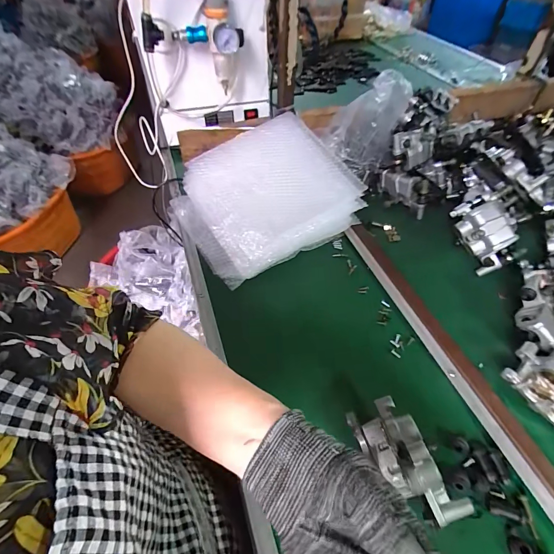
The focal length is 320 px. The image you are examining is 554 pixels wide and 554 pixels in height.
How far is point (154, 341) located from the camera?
0.980ft

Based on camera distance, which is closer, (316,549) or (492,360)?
(316,549)

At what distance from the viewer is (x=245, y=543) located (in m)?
0.358

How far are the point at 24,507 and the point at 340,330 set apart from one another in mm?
360

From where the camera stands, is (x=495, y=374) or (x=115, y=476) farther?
(x=495, y=374)

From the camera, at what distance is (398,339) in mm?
423

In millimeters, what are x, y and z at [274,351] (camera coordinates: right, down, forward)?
(-4, 103, 442)

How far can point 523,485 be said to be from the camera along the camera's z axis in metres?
0.324

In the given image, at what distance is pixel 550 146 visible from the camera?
1.964 ft

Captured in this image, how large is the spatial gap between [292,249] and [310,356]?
0.163 metres

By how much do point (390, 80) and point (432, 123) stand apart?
15.2cm

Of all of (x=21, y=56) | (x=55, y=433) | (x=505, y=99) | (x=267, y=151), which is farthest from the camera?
(x=21, y=56)

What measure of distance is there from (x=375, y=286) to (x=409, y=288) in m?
0.058

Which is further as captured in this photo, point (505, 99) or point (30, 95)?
point (30, 95)

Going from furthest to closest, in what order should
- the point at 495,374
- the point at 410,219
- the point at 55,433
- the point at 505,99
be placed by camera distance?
the point at 505,99
the point at 410,219
the point at 495,374
the point at 55,433

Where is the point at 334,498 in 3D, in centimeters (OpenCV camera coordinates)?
(3.3, 12.5, 18.1)

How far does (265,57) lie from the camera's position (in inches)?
23.92

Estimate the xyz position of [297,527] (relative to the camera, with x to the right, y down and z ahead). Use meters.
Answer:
(0.012, 0.153, 0.195)

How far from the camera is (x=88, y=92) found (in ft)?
5.150

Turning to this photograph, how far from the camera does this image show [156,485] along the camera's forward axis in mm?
252

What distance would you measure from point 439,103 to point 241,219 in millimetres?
521

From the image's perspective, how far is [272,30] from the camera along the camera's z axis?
0.771 meters

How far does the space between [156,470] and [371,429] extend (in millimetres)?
213
